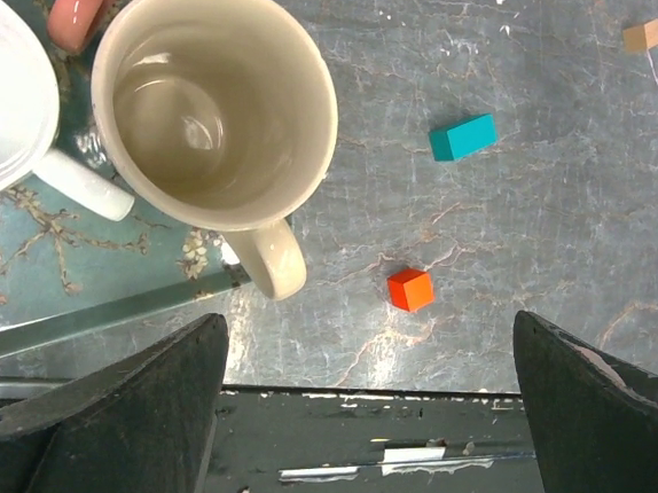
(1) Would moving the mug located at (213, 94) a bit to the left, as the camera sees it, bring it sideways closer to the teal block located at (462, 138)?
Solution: no
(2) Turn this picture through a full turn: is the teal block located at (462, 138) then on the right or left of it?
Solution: right
